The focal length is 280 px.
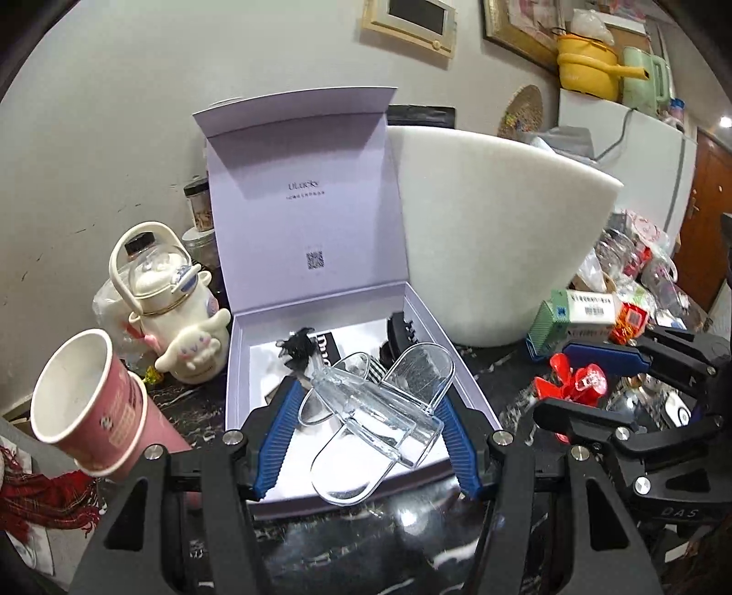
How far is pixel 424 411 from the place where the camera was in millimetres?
101

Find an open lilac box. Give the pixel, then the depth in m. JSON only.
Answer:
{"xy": [238, 366], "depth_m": 0.280}

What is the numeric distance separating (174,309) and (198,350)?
0.160ft

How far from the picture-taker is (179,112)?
11.69 inches

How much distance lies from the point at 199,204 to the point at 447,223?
377 mm

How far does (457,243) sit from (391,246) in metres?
0.084

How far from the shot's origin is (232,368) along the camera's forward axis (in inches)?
10.29

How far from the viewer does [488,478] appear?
2.45 inches

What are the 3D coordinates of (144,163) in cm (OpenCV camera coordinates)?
(-36.9, -24.6, 31.3)

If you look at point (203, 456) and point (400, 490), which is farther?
point (400, 490)

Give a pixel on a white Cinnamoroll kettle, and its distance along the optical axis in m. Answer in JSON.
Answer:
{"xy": [169, 302], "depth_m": 0.227}

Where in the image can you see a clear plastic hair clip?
(375, 421)

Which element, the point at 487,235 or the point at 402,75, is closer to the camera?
the point at 487,235

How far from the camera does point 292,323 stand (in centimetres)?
34.3

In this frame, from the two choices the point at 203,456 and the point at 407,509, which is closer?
the point at 203,456

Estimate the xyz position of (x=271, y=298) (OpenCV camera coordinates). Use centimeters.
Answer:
(-10.9, -1.4, 31.9)

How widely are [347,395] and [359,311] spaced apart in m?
0.256

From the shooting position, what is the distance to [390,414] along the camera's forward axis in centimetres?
10.1

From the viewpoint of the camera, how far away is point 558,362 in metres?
0.131

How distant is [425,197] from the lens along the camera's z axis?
0.292m
